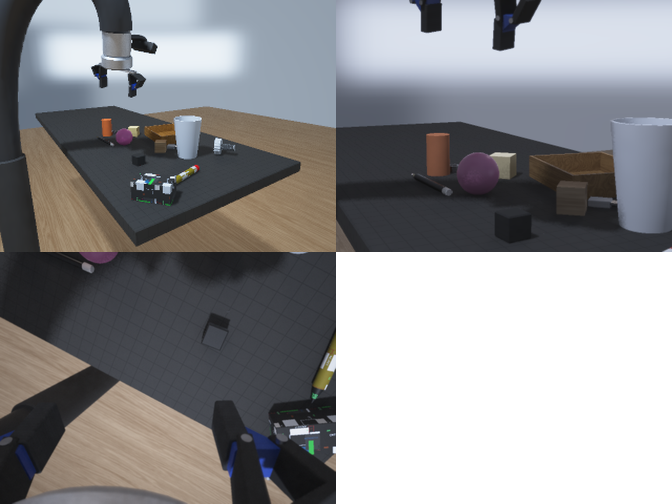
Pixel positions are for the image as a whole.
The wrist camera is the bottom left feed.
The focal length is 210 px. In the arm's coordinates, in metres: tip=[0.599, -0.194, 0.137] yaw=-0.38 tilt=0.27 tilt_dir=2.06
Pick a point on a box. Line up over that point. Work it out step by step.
Box: pixel (308, 427)
Going straight down, the gripper lands at: (182, 347)
Offset right in the picture ≈ 0.168 m
Offset up in the picture ≈ -0.089 m
Picture right, in the arm's axes = (cos(yaw), sin(yaw)) = (cos(-0.38), sin(-0.38)) = (0.929, -0.371)
Picture up, in the arm's axes = (-sin(yaw), cos(yaw)) = (0.371, 0.929)
Move = offset right × picture right + offset up × picture up = 0.168 × (0.929, -0.371) + (-0.089) × (0.371, 0.929) = (0.123, -0.145) m
Goal = tip + move = (0.599, -0.194) + (0.123, -0.145) = (0.722, -0.339) m
Distance to move = √(0.123² + (-0.145)²) = 0.190 m
Already lined up (within 0.02 m)? 0.190 ≥ 0.02, so no
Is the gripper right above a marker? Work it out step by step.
Marker: pixel (325, 371)
Going straight down, the gripper lands at: (182, 347)
Offset right in the picture ≈ 0.184 m
Offset up in the picture ≈ -0.020 m
Picture right, in the arm's axes = (cos(yaw), sin(yaw)) = (cos(-0.38), sin(-0.38)) = (0.929, -0.371)
Picture up, in the arm's axes = (-sin(yaw), cos(yaw)) = (0.371, 0.929)
Move = offset right × picture right + offset up × picture up = 0.184 × (0.929, -0.371) + (-0.020) × (0.371, 0.929) = (0.164, -0.087) m
Goal = tip + move = (0.599, -0.194) + (0.164, -0.087) = (0.763, -0.281) m
Distance to move = √(0.164² + (-0.087)²) = 0.186 m
Lined up (within 0.02 m)? 0.186 ≥ 0.02, so no
